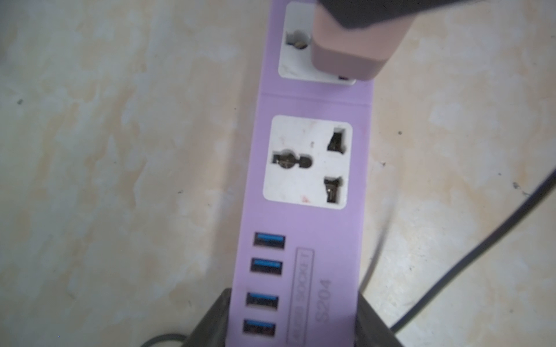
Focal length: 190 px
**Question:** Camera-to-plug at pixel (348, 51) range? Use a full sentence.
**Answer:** Measured from the camera, the plug at pixel (348, 51) is 6.1 cm away.

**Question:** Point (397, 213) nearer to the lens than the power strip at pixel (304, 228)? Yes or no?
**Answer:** No.

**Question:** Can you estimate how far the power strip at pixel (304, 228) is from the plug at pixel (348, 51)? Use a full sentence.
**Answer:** The actual distance between the plug at pixel (348, 51) and the power strip at pixel (304, 228) is close to 5.7 cm.

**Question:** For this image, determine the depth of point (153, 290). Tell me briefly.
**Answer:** The camera sees point (153, 290) at a depth of 9.6 cm.

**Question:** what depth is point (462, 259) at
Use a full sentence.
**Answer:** Relative to the camera, point (462, 259) sits at a depth of 9.7 cm.

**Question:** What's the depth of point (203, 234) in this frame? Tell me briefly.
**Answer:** Measured from the camera, point (203, 234) is 9.9 cm away.

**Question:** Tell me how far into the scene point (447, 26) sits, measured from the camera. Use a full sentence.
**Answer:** Relative to the camera, point (447, 26) sits at a depth of 11.3 cm.

